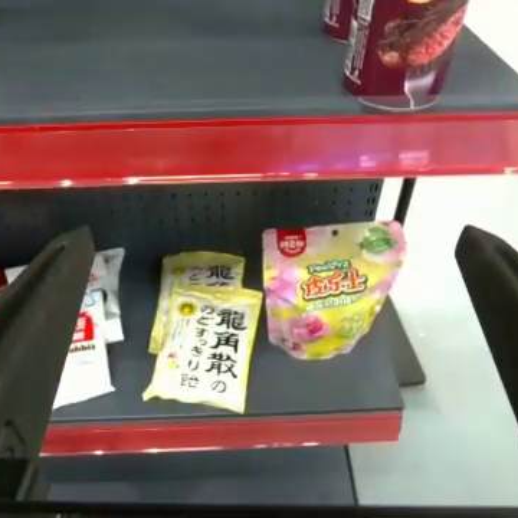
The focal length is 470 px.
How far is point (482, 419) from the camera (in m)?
1.146
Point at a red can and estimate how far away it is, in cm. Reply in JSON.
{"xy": [334, 23], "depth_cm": 38.0}
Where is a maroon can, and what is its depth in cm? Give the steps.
Location: (405, 30)
Opposite edges: (347, 55), (451, 55)
Size in the image = 451 - 347 = 104 px
Actual size ~ 6.0 cm
Distance from the camera = focal length * actual size / size in the image = 470 * 6.0 / 104 = 27.1 cm
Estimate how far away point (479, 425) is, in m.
1.135
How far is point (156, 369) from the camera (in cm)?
63.1
